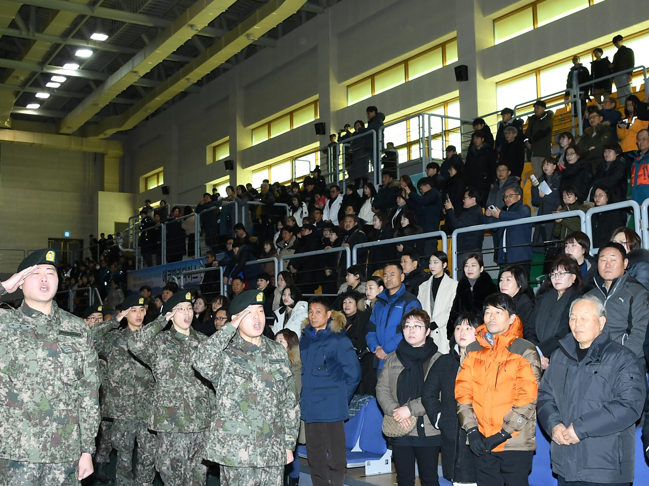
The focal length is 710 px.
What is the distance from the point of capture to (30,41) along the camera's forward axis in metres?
19.7

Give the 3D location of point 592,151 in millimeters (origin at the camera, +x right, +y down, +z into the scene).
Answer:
(3593, -1230, 9532)

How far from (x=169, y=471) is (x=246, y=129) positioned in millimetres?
18704

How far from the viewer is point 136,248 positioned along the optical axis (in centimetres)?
1827

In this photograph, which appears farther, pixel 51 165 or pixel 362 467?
pixel 51 165

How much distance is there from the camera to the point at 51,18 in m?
17.8

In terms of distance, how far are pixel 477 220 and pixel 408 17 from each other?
10.2 m

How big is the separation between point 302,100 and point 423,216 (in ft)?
37.1

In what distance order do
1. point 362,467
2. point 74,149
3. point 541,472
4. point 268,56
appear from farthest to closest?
point 74,149
point 268,56
point 362,467
point 541,472

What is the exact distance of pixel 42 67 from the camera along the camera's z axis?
2065 centimetres

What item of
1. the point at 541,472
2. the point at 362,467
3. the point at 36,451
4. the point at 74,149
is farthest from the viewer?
the point at 74,149

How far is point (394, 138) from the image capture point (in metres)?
18.5

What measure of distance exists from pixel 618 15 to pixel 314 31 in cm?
920

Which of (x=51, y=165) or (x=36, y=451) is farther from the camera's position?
(x=51, y=165)

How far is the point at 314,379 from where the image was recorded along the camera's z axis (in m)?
6.46

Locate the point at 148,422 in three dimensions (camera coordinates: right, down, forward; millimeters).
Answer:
(-1512, 1553, 6117)

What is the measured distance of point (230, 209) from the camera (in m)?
15.0

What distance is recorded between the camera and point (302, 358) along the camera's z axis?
6.70 metres

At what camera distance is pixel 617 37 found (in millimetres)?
11694

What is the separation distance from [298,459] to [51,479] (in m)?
3.52

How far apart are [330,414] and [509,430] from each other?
224cm

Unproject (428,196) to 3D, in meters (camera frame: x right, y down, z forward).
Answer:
(1.49, -0.67, 10.18)

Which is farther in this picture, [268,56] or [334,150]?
[268,56]
